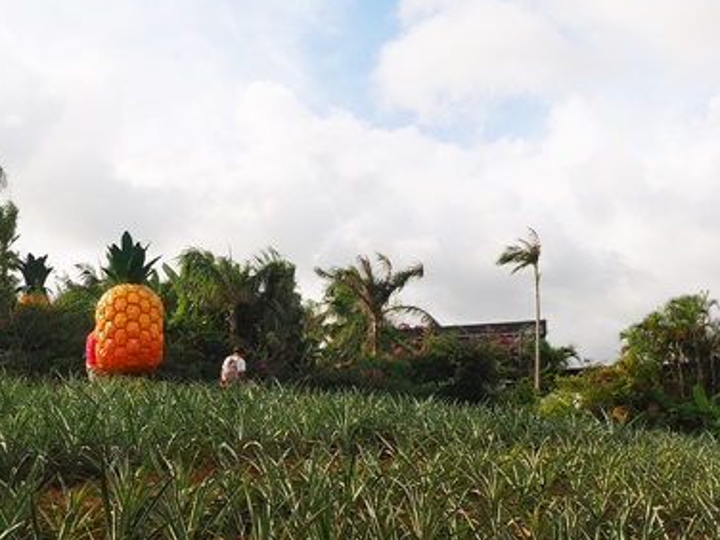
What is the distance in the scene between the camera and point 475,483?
5.00 m

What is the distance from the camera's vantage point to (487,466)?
558 centimetres

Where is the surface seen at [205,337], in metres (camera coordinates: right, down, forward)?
(-3.70, 1.64, 23.26)

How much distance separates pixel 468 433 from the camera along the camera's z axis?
729 centimetres

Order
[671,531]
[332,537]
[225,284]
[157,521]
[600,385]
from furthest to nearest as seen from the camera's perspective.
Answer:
[225,284]
[600,385]
[671,531]
[157,521]
[332,537]

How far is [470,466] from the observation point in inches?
214

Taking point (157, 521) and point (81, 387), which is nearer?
point (157, 521)

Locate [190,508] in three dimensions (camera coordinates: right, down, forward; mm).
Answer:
(-680, 956, 3830)

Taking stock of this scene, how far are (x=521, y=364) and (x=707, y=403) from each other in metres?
8.64

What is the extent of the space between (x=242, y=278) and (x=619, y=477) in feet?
64.5

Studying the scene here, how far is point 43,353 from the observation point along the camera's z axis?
69.3 feet

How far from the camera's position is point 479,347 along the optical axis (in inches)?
1037

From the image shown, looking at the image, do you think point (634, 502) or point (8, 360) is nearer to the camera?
point (634, 502)

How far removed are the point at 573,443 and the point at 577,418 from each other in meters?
3.23

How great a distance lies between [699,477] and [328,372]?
1690 centimetres

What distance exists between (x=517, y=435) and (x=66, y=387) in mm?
4230

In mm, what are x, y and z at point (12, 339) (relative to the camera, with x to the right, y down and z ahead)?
(-7712, 1559, 21407)

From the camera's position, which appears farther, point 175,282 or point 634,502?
point 175,282

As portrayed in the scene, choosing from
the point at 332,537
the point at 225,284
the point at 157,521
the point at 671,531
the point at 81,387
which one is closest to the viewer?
the point at 332,537

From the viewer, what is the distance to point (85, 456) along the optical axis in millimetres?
5199

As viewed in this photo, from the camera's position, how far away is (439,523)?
3.59 meters

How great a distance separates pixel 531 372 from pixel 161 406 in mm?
21771

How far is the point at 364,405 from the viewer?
815 centimetres
